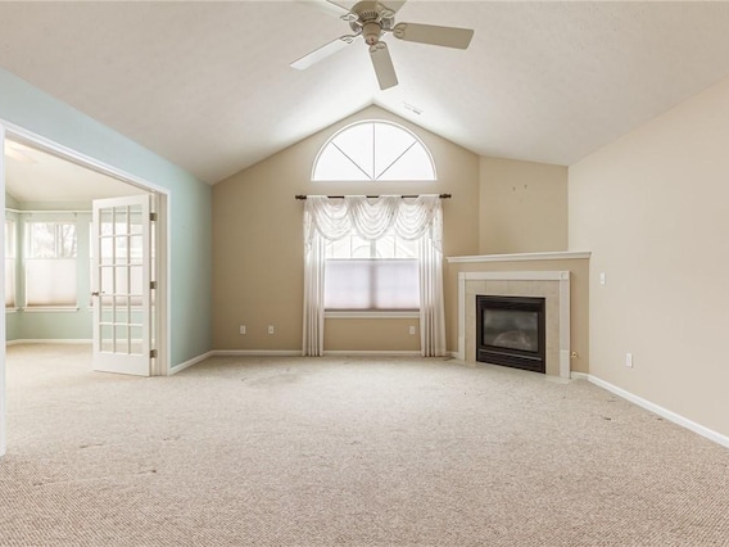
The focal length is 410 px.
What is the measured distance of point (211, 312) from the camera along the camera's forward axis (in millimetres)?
5891

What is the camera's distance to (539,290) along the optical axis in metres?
4.89

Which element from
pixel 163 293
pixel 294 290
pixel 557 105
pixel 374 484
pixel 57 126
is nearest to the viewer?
pixel 374 484

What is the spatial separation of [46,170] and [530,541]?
8.08 meters

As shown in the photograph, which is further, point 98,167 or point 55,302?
point 55,302

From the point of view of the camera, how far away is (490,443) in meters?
2.79

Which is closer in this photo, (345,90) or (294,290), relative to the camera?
(345,90)

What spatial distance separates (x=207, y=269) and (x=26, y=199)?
4186 millimetres

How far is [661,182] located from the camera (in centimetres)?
347

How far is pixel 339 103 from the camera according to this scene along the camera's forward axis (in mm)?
5288

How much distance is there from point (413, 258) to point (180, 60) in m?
3.73

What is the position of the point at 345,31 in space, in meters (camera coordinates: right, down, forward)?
(-0.17, -2.25, 3.84)

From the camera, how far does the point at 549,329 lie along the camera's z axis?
15.8 feet

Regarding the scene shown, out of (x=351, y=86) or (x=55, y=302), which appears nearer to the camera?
(x=351, y=86)

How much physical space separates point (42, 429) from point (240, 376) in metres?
1.89

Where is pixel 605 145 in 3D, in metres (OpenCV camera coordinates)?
(2.51, -1.33, 4.33)

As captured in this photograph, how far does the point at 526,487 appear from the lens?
86.7 inches

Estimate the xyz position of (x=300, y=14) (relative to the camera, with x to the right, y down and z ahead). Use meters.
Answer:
(-0.52, -2.10, 3.35)

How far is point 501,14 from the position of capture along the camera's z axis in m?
3.06

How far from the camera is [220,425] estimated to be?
10.3 ft

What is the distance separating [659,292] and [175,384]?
15.3ft

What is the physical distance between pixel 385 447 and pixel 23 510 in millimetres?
1925

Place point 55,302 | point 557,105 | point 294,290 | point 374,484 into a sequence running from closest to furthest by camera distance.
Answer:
point 374,484 → point 557,105 → point 294,290 → point 55,302
